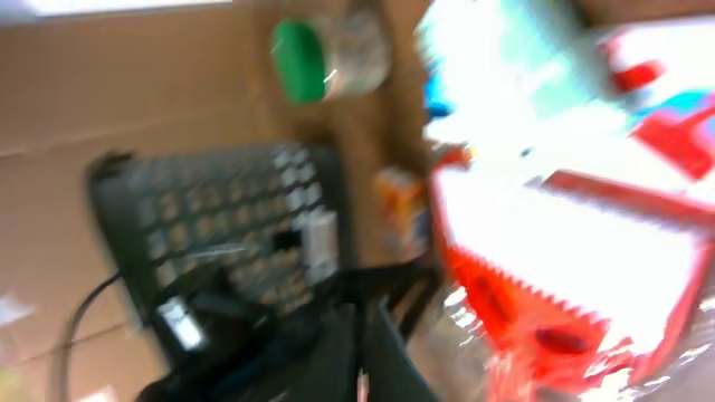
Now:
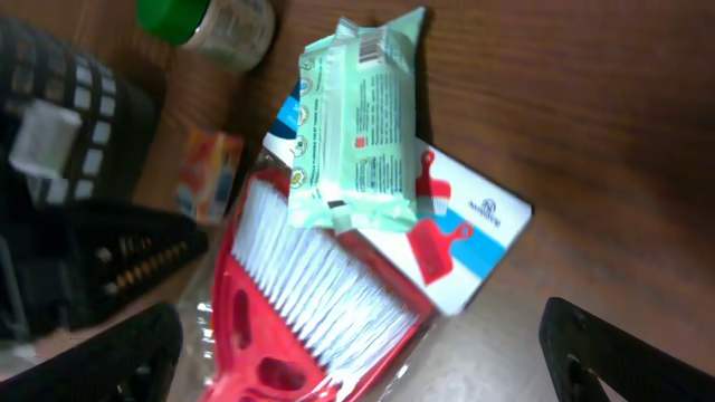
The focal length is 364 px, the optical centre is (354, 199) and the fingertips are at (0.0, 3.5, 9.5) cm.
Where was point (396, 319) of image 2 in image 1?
[678, 243]
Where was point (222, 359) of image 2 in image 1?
[496, 339]
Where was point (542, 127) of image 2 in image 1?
out of view
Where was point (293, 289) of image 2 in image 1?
[529, 259]
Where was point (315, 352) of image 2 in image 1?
[582, 311]
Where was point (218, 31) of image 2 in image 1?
[345, 68]
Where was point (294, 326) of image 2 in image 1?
[542, 292]
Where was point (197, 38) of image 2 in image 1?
[332, 86]
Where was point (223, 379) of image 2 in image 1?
[508, 355]
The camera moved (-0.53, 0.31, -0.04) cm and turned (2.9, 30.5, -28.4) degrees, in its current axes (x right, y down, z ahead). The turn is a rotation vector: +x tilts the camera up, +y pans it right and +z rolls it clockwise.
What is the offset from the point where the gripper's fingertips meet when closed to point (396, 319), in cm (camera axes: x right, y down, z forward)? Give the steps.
In image 1: (678, 243)
Lens distortion: small, but the point shifts too little to triangulate reliably
Depth by eye: about 18.4 cm
Right of the camera = (x - centre x) * depth / focal length = (396 - 354) * 18.4 / 364 = 2.1 cm
Down from the camera = (y - centre y) * depth / focal length = (319 - 199) * 18.4 / 364 = 6.1 cm
From the fingertips = (right, down, depth) - fingertips = (2.1, 6.1, 18.4) - (0.0, 3.5, 9.5) = (2.1, 2.6, 8.9) cm
Between the fingers? no
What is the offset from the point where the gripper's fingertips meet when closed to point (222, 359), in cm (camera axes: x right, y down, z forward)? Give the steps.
In image 1: (496, 339)
Lens distortion: small
Without the rotation = (496, 339) rotated by (-2.9, -30.5, 28.4) degrees = (215, 362)
Shift in x = 215 - 222 = -7 px, too small to triangulate
Depth by eye: about 25.6 cm
Right of the camera = (x - centre x) * depth / focal length = (222 - 354) * 25.6 / 364 = -9.3 cm
Down from the camera = (y - centre y) * depth / focal length = (359 - 199) * 25.6 / 364 = 11.3 cm
From the fingertips = (right, down, depth) - fingertips = (-9.3, 11.3, 25.6) - (0.0, 3.5, 9.5) = (-9.3, 7.8, 16.1) cm
Between the fingers? no
